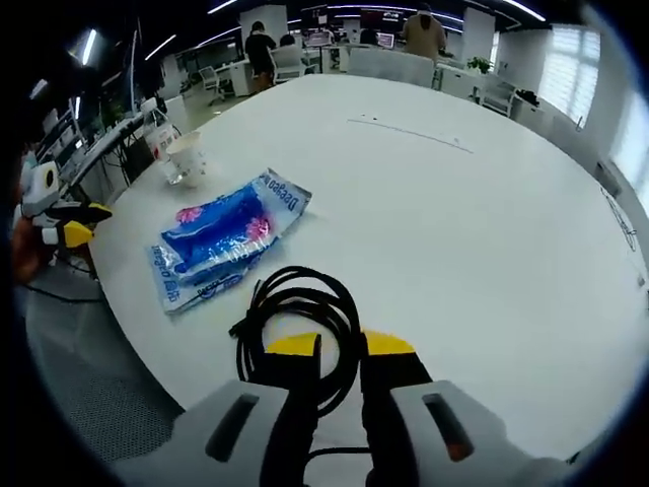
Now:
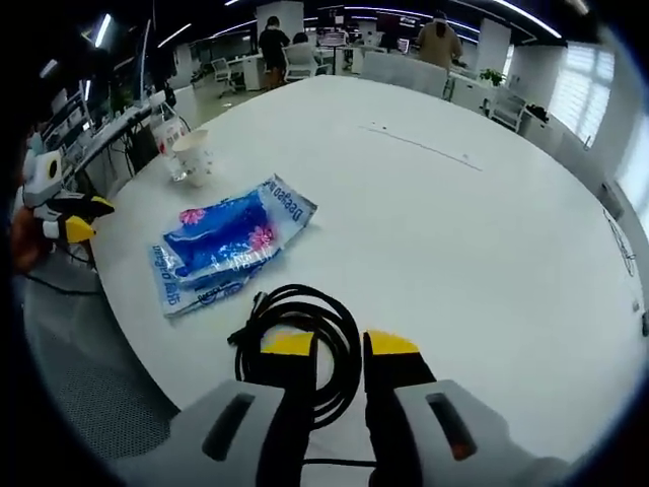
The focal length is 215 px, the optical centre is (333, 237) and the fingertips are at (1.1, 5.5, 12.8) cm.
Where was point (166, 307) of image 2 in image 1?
[167, 305]
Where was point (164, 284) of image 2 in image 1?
[164, 282]
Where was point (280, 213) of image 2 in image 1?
[275, 203]
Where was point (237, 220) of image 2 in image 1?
[233, 213]
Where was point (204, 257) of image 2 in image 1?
[202, 251]
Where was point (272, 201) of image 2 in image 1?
[267, 192]
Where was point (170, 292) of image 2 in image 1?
[170, 290]
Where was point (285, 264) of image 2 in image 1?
[283, 252]
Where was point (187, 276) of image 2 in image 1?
[186, 272]
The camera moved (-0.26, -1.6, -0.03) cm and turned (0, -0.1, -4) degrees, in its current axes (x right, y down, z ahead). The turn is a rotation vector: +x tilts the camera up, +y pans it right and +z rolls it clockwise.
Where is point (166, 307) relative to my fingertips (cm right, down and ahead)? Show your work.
In image 1: (167, 305)
Lens distortion: too large to triangulate
Depth: about 16.8 cm
Right of the camera: about -17.8 cm
Down from the camera: about 7.6 cm
Offset = (right, down, depth) - fingertips = (-17.8, 7.6, 16.8) - (1.1, 5.5, 12.8) = (-18.9, 2.1, 4.0) cm
Between the fingers? no
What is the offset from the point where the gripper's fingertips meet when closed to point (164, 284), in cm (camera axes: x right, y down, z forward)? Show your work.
In image 1: (164, 282)
Lens distortion: too large to triangulate
Depth: about 18.0 cm
Right of the camera: about -18.8 cm
Down from the camera: about 5.3 cm
Offset = (right, down, depth) - fingertips = (-18.8, 5.3, 18.0) - (1.1, 5.5, 12.8) = (-19.9, -0.2, 5.2) cm
Between the fingers? no
